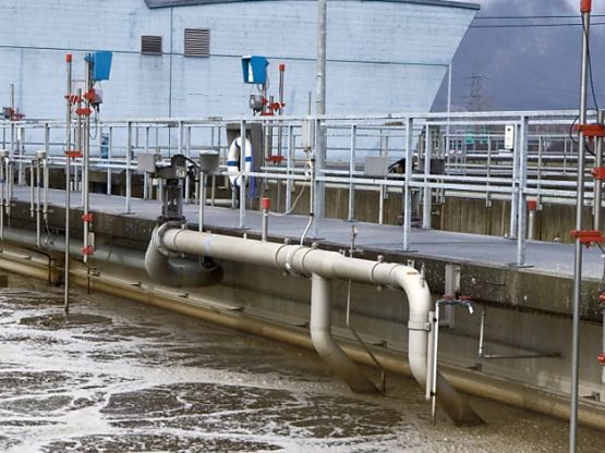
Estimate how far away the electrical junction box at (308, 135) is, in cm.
1306.2
